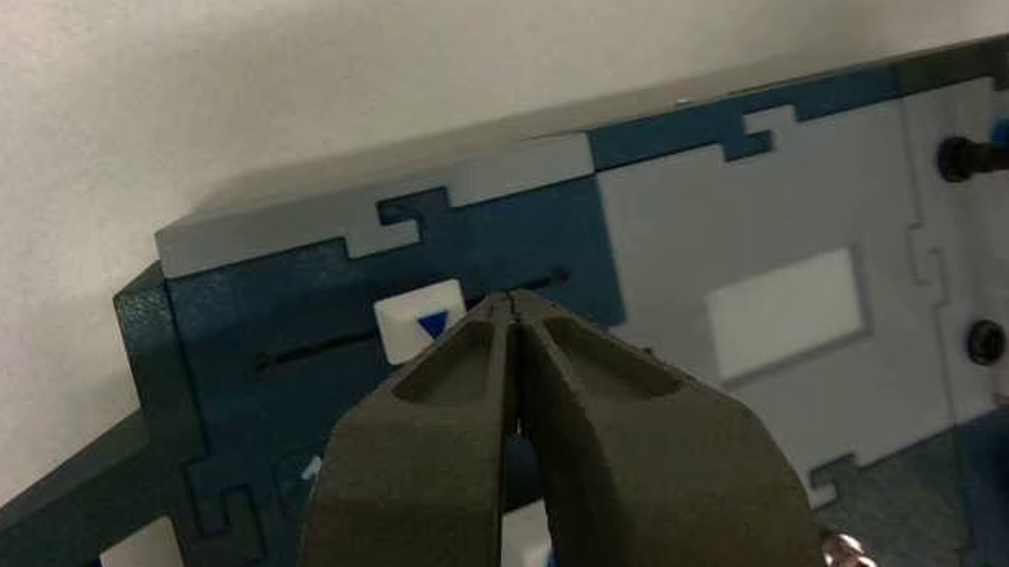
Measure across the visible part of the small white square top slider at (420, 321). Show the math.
Physical size: about 1.9 cm
Edge pixels: (380, 335), (463, 308)
Apparent size = sqrt((463 - 380)^2 + (335 - 308)^2) = 87 px
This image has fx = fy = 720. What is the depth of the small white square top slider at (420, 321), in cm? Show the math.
Depth = focal length * physical size / apparent size = 720 * 1.9 / 87 = 15.7 cm
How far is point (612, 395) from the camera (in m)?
0.090
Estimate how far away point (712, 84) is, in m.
0.281
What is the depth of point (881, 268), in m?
0.199
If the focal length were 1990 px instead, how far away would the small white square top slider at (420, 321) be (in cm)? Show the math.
Depth = focal length * physical size / apparent size = 1990 * 1.9 / 87 = 43.5 cm
